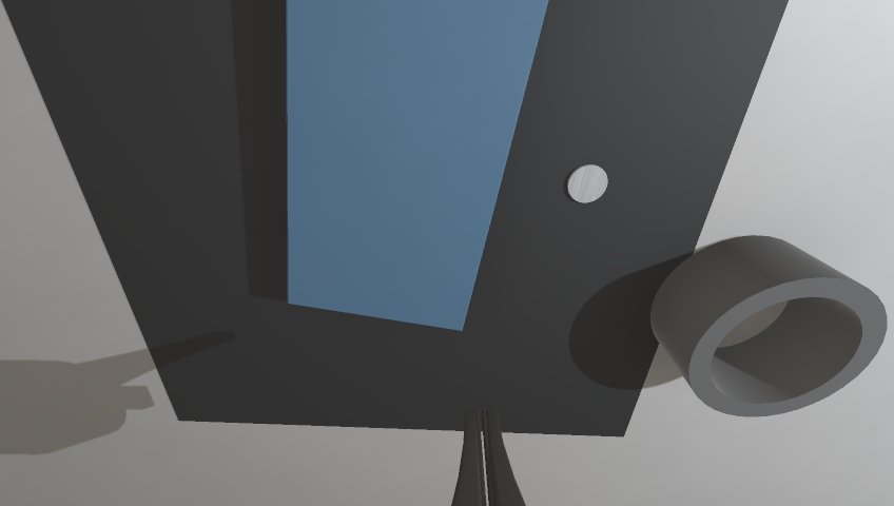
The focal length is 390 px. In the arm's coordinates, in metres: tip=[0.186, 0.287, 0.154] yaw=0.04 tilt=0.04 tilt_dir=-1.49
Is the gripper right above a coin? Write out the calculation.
Coin: pixel (587, 183)
Spot straight below the gripper: (470, 279)
Offset right in the picture ≈ 0.065 m
Offset up in the picture ≈ 0.046 m
Picture right, in the arm's axes = (cos(yaw), sin(yaw)) = (cos(0.04), sin(0.04)) = (0.999, 0.040)
Picture up, in the arm's axes = (-sin(yaw), cos(yaw)) = (-0.040, 0.999)
Move = offset right × picture right + offset up × picture up = 0.065 × (0.999, 0.040) + 0.046 × (-0.040, 0.999) = (0.063, 0.049) m
Goal = tip + move = (0.186, 0.287) + (0.063, 0.049) = (0.249, 0.336) m
Length of the move = √(0.063² + 0.049²) = 0.080 m
Lined up (within 0.02 m)? 0.080 ≥ 0.02, so no
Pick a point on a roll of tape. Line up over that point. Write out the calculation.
Roll of tape: pixel (784, 349)
Spot straight below the gripper: (470, 279)
Offset right in the picture ≈ 0.202 m
Offset up in the picture ≈ -0.057 m
Picture right, in the arm's axes = (cos(yaw), sin(yaw)) = (cos(0.04), sin(0.04)) = (0.999, 0.040)
Picture up, in the arm's axes = (-sin(yaw), cos(yaw)) = (-0.040, 0.999)
Move = offset right × picture right + offset up × picture up = 0.202 × (0.999, 0.040) + (-0.057) × (-0.040, 0.999) = (0.204, -0.049) m
Goal = tip + move = (0.186, 0.287) + (0.204, -0.049) = (0.390, 0.238) m
Length of the move = √(0.204² + (-0.049)²) = 0.210 m
Lined up before the move (within 0.02 m)? 0.210 ≥ 0.02, so no
